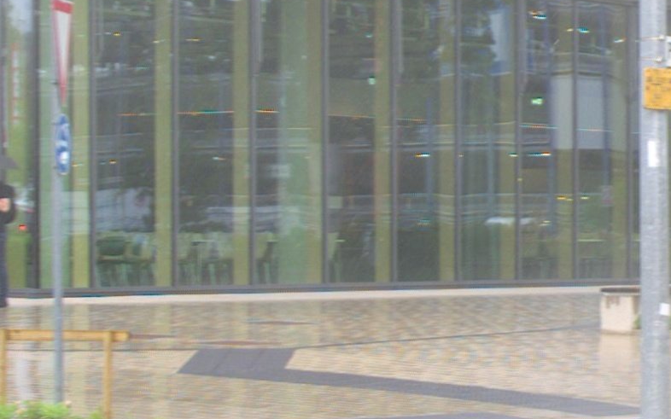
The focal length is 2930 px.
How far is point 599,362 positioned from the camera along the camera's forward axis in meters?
26.8

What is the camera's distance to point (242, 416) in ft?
70.1

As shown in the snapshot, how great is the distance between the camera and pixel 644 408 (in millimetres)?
22884

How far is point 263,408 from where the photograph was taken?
21834 mm

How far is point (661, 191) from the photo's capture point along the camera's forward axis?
160 ft

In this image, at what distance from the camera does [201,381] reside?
80.0 ft

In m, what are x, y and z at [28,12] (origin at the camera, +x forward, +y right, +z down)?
(38.56, -4.01, -2.56)

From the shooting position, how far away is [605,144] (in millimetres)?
47355

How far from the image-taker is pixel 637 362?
27.0 metres

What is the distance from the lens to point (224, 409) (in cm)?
2179
